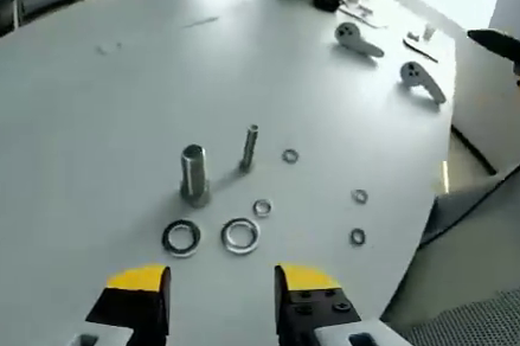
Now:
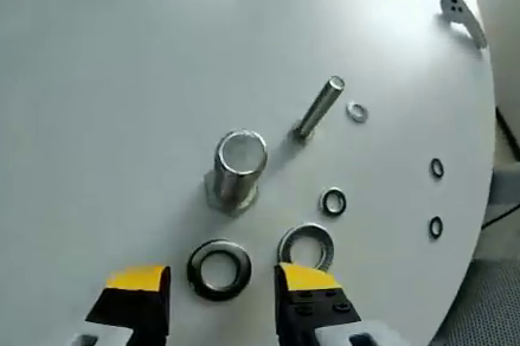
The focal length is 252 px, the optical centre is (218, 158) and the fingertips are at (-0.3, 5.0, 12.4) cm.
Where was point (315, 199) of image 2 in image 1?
[250, 205]
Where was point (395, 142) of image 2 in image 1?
[320, 176]
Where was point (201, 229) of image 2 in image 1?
[173, 215]
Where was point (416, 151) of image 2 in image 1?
[340, 183]
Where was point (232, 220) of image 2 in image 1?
[194, 210]
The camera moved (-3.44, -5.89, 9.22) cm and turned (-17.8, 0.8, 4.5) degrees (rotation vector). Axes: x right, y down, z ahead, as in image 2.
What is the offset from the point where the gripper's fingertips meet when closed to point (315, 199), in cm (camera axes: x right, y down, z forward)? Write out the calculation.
Match in image 1: (250, 205)
Lens distortion: small
Without the rotation = (250, 205) rotated by (17.8, -0.8, -4.5) degrees = (247, 124)
Disparity in y = 124 - 199 = -75 px
Pixels from centre = 124 - 158 = -34 px
Depth = (focal length * move down - pixels from centre * move ahead) / disparity = (252 * (-5.89) - (-34) * 9.22) / (-75) = (-1484.28 - (-313.48)) / (-75) = -1170.8 / (-75) = 15.6 cm
Right of the camera: about 6.4 cm
Down from the camera: about 2.7 cm
Offset = (right, down, depth) - fingertips = (6.4, 2.7, 15.6) - (-0.3, 5.0, 12.4) = (6.7, -2.3, 3.2) cm
Would the fingertips close on that exact spot? no
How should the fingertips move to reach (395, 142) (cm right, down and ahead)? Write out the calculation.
Match in image 1: (320, 176)
Lens distortion: too large to triangulate
Estimated depth: about 17.0 cm
Right of the camera: about 14.5 cm
Down from the camera: about -1.3 cm
Offset = (right, down, depth) - fingertips = (14.5, -1.3, 17.0) - (-0.3, 5.0, 12.4) = (14.8, -6.3, 4.6) cm
Would the fingertips close on that exact spot? no
